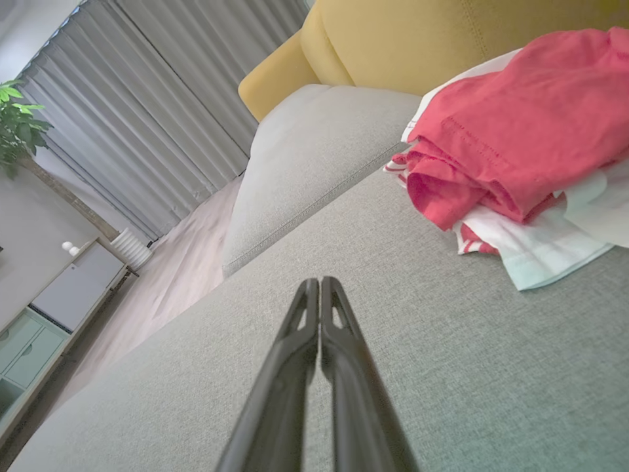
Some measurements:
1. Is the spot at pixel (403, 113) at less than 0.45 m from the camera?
No
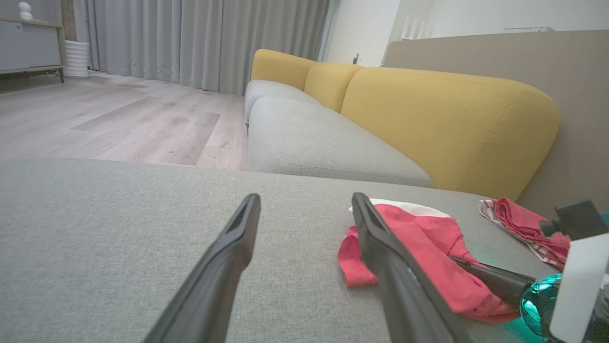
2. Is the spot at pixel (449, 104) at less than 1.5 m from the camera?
Yes
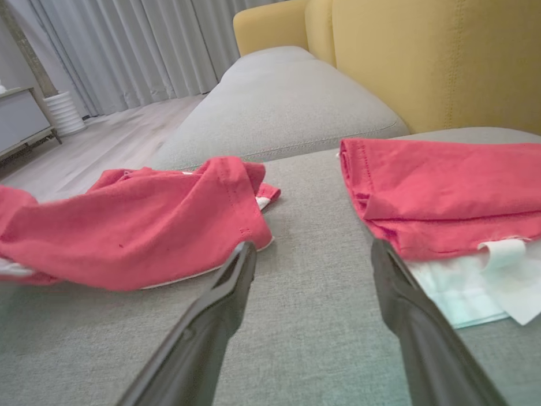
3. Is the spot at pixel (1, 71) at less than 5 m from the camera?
Yes
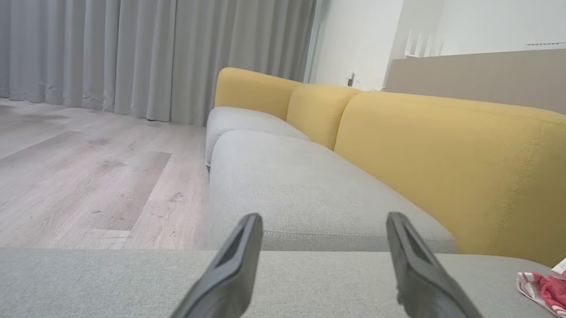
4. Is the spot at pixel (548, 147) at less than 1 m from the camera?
Yes
